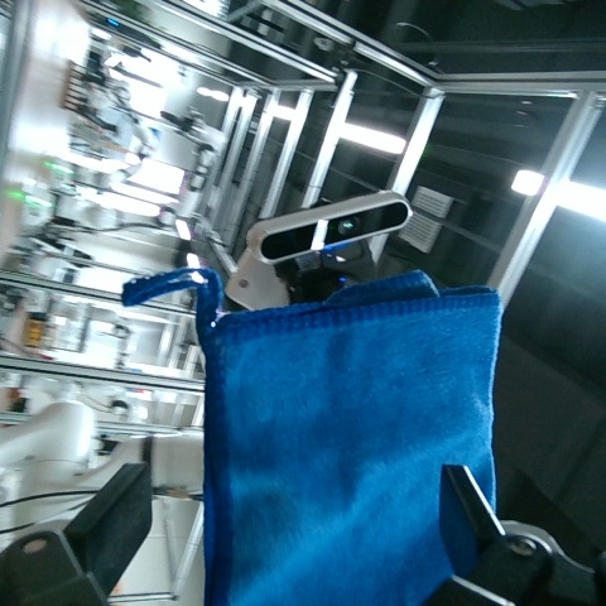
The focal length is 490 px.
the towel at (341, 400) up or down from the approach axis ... Up.
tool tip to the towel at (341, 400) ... 3.6 cm.
